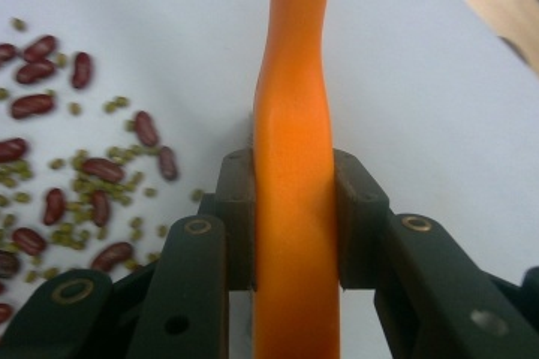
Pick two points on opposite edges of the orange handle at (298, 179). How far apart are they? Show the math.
Real size ≈ 1.9 cm
Edge pixels: (256, 179), (333, 179)
Apparent size = 333 - 256 = 77 px
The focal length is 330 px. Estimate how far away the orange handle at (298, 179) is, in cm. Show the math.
Distance from the camera = focal length * real size / apparent size = 330 * 1.9 / 77 = 8.1 cm
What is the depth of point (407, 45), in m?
0.204
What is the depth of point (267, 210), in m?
0.079
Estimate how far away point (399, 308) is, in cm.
6.7
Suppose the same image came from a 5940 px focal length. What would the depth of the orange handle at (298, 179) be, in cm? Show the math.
Distance from the camera = focal length * real size / apparent size = 5940 * 1.9 / 77 = 146.6 cm
